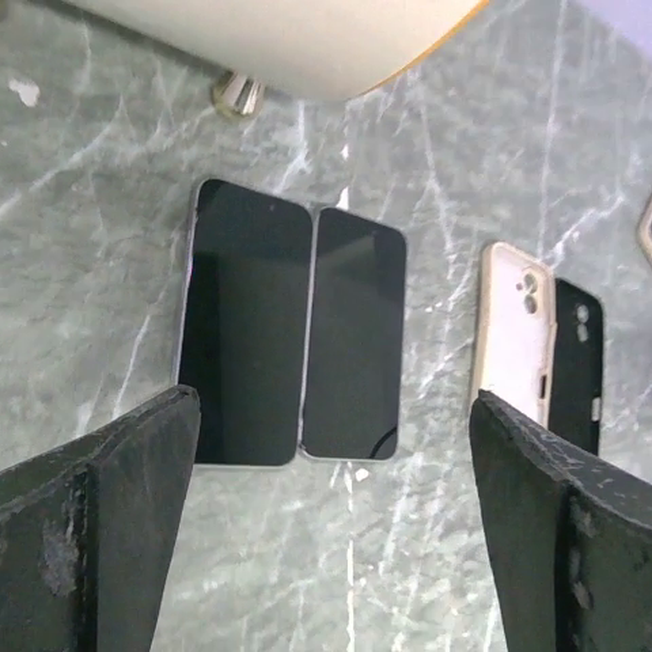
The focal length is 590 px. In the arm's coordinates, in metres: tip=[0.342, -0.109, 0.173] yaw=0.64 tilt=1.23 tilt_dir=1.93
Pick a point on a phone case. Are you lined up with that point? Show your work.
Phone case: at (576, 376)
Spot straight below the gripper: (131, 431)
Offset right in the picture: about 0.357 m
Offset up in the picture: about 0.062 m
Picture right, in the arm's axes = (cos(yaw), sin(yaw)) = (cos(0.64), sin(0.64)) = (0.802, 0.597)
Picture up, in the arm's axes = (-sin(yaw), cos(yaw)) = (-0.597, 0.802)
Move = offset right * picture right + offset up * picture up = 0.357 * (0.802, 0.597) + 0.062 * (-0.597, 0.802) = (0.249, 0.263) m
Goal = tip + move = (0.342, -0.109) + (0.249, 0.263) = (0.591, 0.154) m
Length of the move = sqrt(0.249^2 + 0.263^2) = 0.362 m
Lined up (within 0.02 m)? 0.362 >= 0.02, so no
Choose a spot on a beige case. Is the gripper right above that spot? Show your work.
Beige case: at (516, 332)
Spot straight below the gripper: (131, 431)
Offset right in the picture: about 0.278 m
Offset up in the picture: about 0.089 m
Picture right, in the arm's axes = (cos(yaw), sin(yaw)) = (cos(0.64), sin(0.64)) = (0.802, 0.597)
Picture up, in the arm's axes = (-sin(yaw), cos(yaw)) = (-0.597, 0.802)
Move = offset right * picture right + offset up * picture up = 0.278 * (0.802, 0.597) + 0.089 * (-0.597, 0.802) = (0.170, 0.237) m
Goal = tip + move = (0.342, -0.109) + (0.170, 0.237) = (0.512, 0.128) m
Length of the move = sqrt(0.170^2 + 0.237^2) = 0.292 m
Lined up (within 0.02 m)? 0.292 >= 0.02, so no
